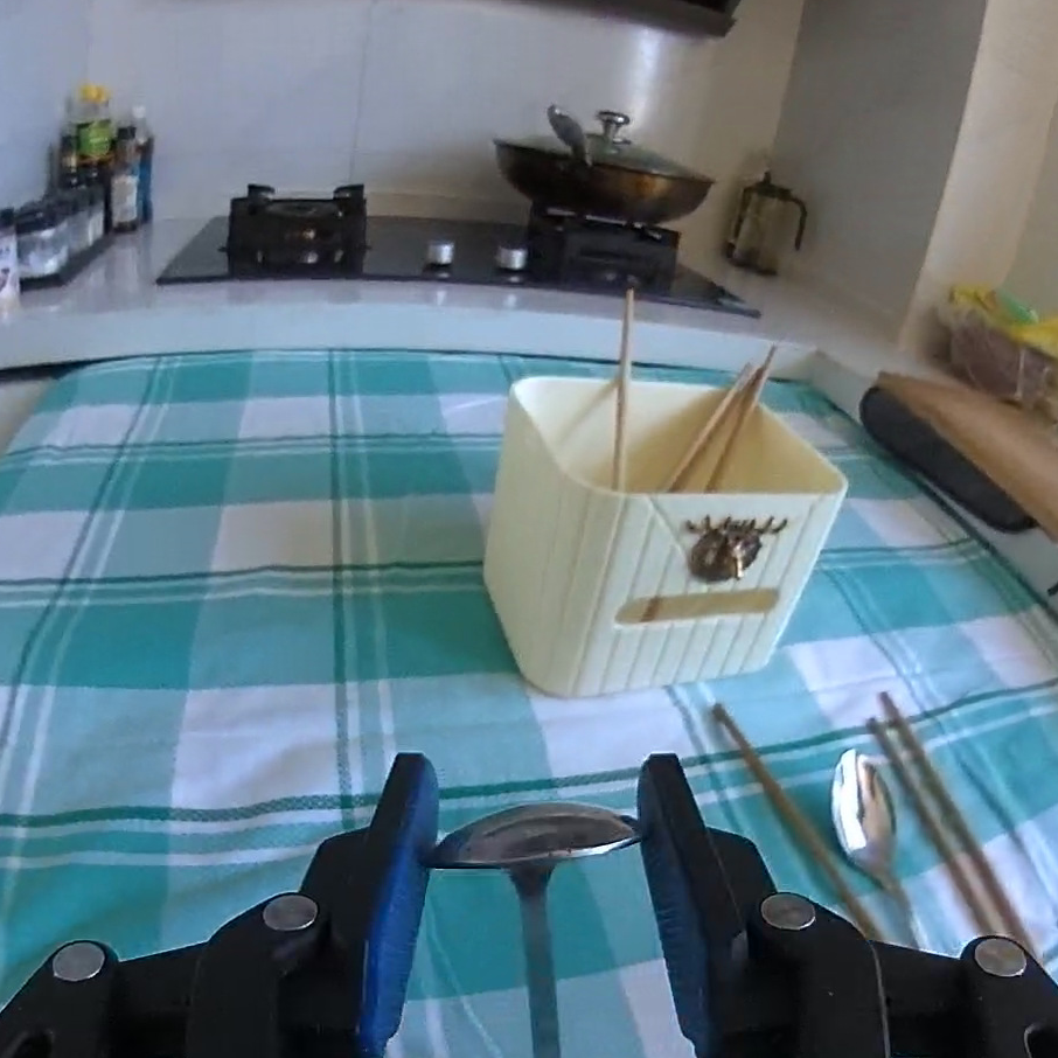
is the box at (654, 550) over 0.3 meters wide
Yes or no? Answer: no
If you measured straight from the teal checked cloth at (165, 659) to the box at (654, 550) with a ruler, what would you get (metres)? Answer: 0.25
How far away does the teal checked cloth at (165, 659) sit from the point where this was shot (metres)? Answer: 0.34
